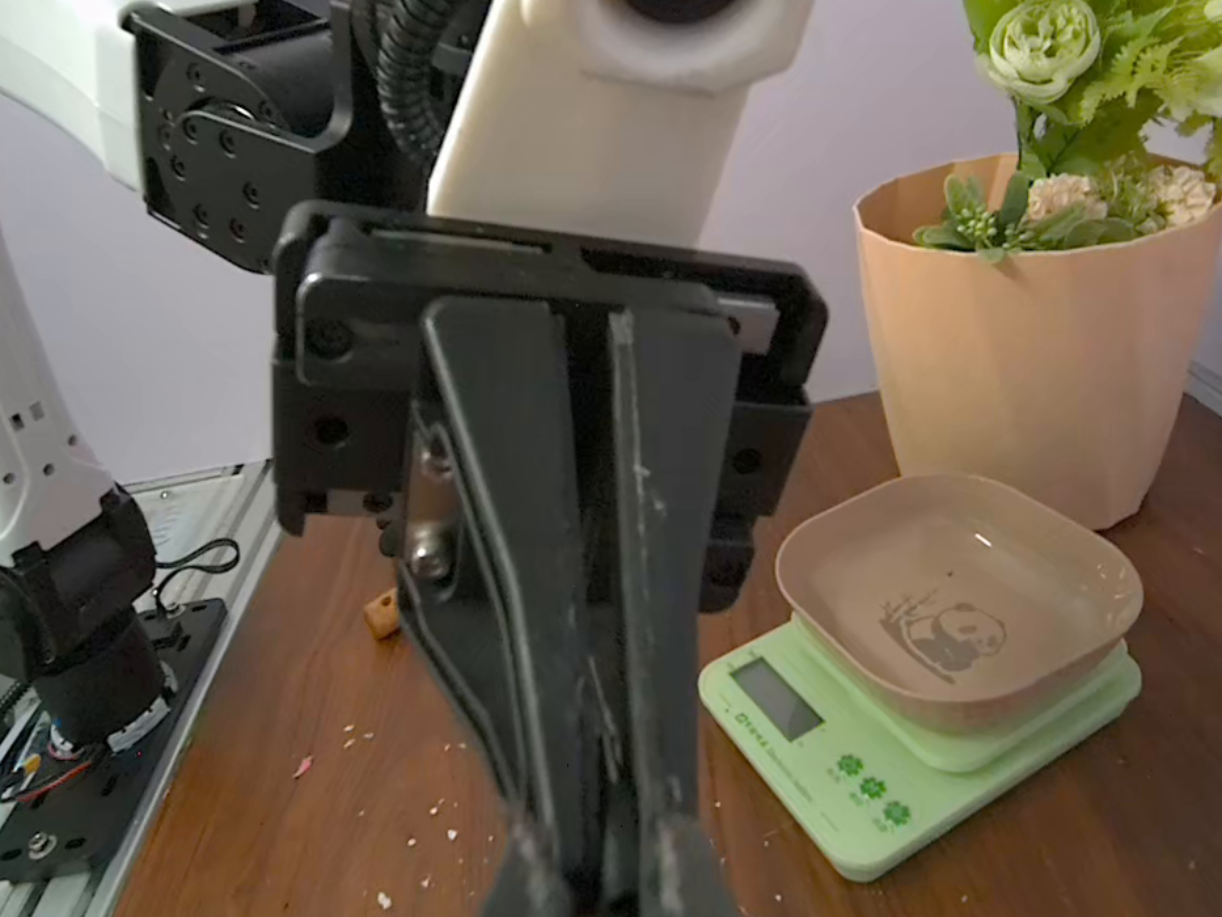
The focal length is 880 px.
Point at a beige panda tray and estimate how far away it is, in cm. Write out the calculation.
Location: (965, 598)
Endpoints: (865, 493), (1064, 692)
Span in the image = √((1064 − 865)² + (692 − 493)²) = 281 px
True span ≈ 13.9 cm
Depth = focal length × true span / span in the image = 880 × 13.9 / 281 = 43.5 cm
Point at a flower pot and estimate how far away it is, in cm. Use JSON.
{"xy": [1035, 353], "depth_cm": 46.3}
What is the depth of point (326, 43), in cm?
24.7
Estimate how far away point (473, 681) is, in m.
0.139
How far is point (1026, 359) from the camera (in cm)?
46.8
